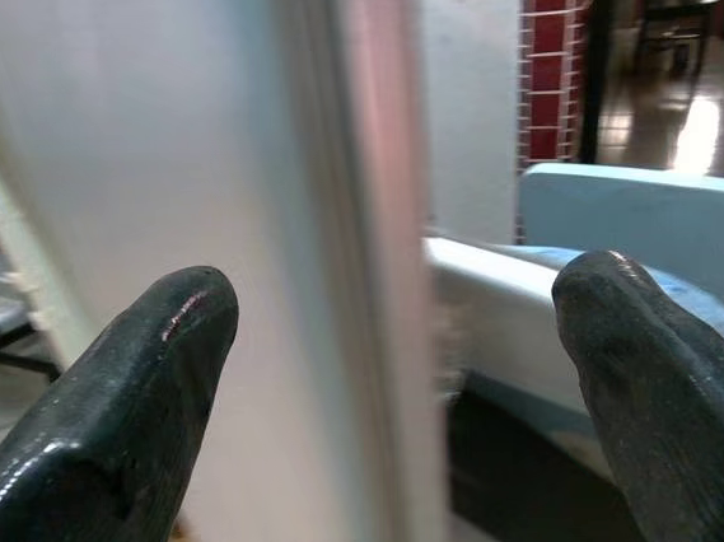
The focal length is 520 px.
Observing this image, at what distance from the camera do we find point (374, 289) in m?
0.182

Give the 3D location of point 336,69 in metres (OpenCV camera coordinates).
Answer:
(-0.007, -0.058, 0.148)

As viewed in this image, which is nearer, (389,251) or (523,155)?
(389,251)

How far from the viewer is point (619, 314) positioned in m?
0.079

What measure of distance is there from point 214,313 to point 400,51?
0.336ft

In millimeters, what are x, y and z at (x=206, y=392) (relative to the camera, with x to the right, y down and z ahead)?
(-25, 20, 84)

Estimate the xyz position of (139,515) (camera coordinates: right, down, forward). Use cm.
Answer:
(-2.8, 3.1, 6.4)

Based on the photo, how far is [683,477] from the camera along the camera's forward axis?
0.065 metres

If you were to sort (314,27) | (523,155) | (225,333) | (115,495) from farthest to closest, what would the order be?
(523,155) → (314,27) → (225,333) → (115,495)

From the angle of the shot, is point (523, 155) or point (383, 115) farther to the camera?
point (523, 155)

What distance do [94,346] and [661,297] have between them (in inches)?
3.27

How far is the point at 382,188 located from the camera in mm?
164

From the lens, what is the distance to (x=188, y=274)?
89 mm

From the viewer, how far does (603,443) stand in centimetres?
8.5

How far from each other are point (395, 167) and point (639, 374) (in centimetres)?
10.5

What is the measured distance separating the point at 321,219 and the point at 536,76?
0.676 m

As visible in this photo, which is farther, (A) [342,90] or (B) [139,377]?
(A) [342,90]

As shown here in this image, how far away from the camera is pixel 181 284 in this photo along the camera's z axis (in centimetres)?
8.4

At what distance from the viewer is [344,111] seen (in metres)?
0.153

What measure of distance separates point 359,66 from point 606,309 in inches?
3.88

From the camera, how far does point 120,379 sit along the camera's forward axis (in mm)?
63

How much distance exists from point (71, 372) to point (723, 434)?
78 millimetres

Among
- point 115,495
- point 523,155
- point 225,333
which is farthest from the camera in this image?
point 523,155
